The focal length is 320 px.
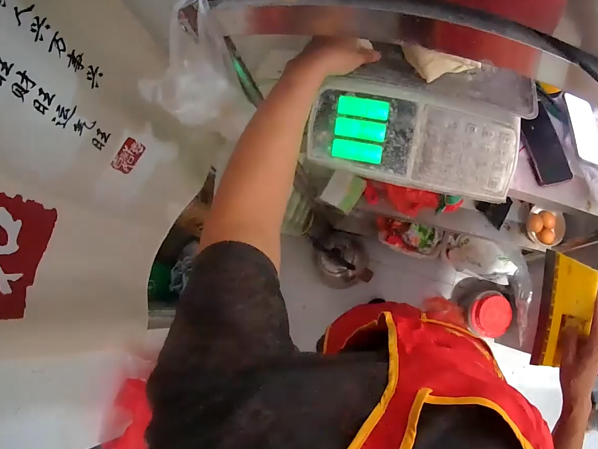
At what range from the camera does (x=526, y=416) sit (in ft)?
0.561

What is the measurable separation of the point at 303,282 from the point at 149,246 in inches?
26.05

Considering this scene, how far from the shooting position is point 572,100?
1.312 ft

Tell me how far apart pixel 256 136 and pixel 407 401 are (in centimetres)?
27.2

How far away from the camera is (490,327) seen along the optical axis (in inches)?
35.41

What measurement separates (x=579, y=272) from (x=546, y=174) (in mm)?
176

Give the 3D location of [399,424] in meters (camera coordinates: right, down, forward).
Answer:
(0.062, 0.132, 0.170)

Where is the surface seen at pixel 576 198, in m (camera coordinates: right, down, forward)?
(0.474, -0.052, 0.390)

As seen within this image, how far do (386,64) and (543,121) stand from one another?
30.6 cm

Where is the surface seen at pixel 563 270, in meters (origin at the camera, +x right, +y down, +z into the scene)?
(0.407, 0.069, 0.361)

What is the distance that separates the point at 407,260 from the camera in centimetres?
119.8

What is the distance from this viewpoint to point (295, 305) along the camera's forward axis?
52.86 inches

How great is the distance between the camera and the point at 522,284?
0.807 meters

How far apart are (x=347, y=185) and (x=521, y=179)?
42.9cm

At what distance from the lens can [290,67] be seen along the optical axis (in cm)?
34.0

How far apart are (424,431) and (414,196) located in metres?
0.680

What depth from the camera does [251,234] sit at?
30.4 cm

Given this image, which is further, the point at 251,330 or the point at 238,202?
the point at 238,202

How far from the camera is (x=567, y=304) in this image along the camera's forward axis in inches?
13.35
